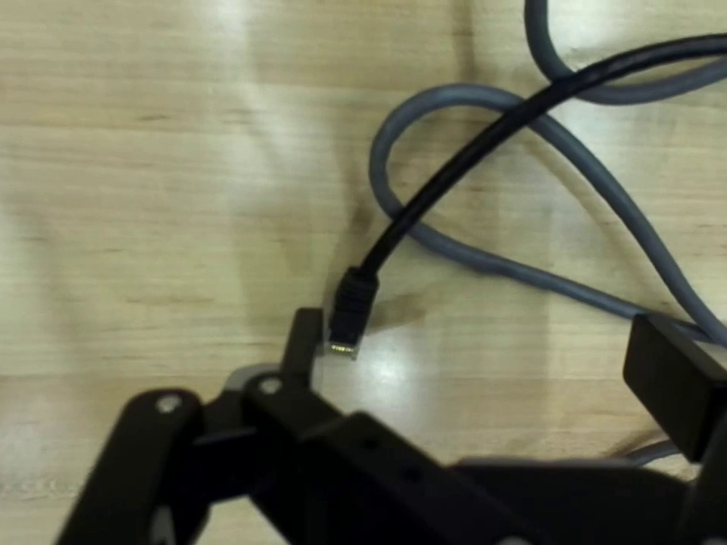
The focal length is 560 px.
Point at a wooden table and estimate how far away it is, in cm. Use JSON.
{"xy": [118, 189], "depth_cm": 17.1}
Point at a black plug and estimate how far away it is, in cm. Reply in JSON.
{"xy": [351, 306], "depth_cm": 17.5}
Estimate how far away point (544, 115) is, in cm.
16.5
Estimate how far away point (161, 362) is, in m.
0.191
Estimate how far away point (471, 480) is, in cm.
8.6
